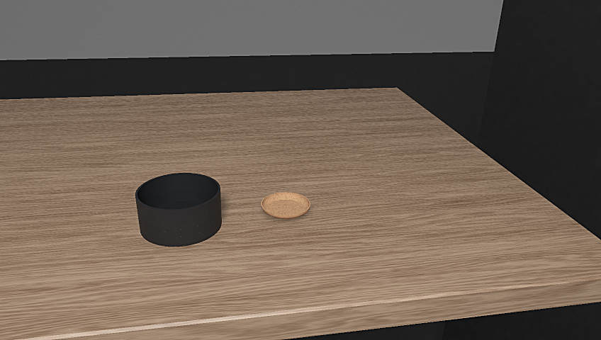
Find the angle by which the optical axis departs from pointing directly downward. about 65 deg
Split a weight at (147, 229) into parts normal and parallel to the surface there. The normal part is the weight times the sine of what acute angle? about 1 deg
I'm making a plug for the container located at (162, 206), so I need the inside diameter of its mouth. about 0.077 metres
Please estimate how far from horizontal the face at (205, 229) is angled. about 89 deg
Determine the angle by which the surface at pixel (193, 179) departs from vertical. about 0 deg
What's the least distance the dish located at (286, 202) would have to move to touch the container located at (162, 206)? about 0.043 metres
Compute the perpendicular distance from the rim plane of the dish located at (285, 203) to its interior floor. about 0.006 metres
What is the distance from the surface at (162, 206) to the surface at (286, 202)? about 0.133 metres
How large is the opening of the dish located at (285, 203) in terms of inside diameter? about 0.051 metres
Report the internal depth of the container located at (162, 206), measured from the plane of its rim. about 0.033 metres
